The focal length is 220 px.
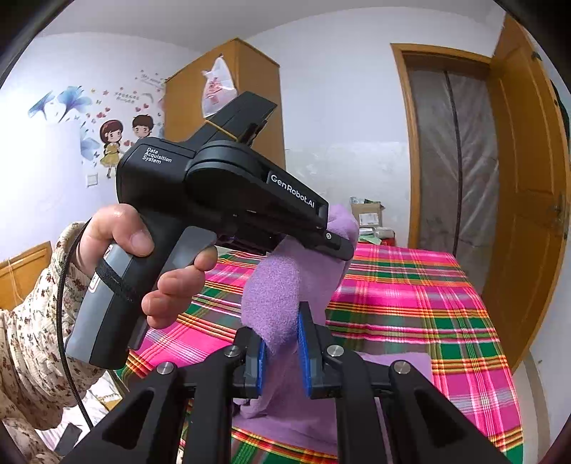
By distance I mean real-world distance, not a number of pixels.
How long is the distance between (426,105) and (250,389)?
2016 millimetres

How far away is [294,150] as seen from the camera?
5.278 feet

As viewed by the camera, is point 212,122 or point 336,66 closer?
point 212,122

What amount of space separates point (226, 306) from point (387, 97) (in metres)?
1.616

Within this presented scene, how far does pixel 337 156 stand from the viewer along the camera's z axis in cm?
146.4

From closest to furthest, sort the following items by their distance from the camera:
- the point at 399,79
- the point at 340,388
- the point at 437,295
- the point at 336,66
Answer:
the point at 340,388 < the point at 437,295 < the point at 399,79 < the point at 336,66

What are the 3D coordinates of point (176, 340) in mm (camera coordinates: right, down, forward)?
(-189, 160, 334)

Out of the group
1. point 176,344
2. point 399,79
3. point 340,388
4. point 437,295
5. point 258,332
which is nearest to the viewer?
point 340,388

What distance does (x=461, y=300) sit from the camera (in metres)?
0.355

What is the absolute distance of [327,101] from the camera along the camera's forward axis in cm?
134.8

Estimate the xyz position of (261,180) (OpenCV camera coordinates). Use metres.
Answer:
(-0.010, -0.033, 0.100)

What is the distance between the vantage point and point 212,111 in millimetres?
1104

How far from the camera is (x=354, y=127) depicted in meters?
1.330

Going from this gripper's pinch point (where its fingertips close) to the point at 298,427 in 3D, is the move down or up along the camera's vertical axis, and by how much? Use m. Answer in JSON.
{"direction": "down", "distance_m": 0.148}

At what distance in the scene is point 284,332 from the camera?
10.8 cm

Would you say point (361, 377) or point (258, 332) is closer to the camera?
point (361, 377)

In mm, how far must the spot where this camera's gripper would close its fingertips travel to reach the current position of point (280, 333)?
24

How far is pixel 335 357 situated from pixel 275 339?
36mm

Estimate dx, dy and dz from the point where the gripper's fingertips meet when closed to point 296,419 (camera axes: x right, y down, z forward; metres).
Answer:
(0.013, 0.141, 0.051)

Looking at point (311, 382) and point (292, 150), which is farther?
point (292, 150)

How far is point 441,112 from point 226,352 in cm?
202.0

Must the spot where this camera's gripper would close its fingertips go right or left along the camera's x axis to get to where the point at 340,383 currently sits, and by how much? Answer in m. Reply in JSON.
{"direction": "right", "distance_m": 0.019}

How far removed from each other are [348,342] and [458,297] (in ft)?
0.985

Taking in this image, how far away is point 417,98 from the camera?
1.199 metres

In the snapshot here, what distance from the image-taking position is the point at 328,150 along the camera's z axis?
4.849 ft

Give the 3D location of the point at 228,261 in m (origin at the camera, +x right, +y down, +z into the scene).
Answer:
(-0.174, 0.034, 0.686)

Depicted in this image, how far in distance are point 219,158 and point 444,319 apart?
0.436 meters
